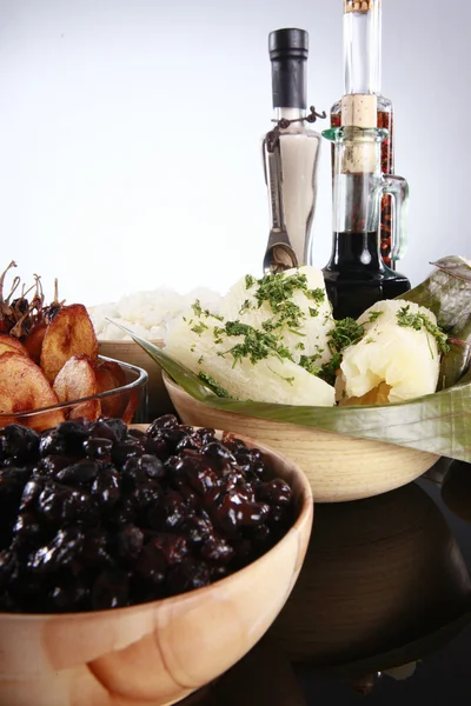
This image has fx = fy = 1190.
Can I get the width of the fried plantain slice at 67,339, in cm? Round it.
About 4 centimetres.

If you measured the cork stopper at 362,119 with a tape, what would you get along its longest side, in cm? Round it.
About 6 centimetres.

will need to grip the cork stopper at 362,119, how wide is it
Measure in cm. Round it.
About 3 centimetres.

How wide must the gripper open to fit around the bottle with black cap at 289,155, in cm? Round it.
About 5 centimetres.

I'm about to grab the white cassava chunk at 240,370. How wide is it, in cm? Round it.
About 5 centimetres.

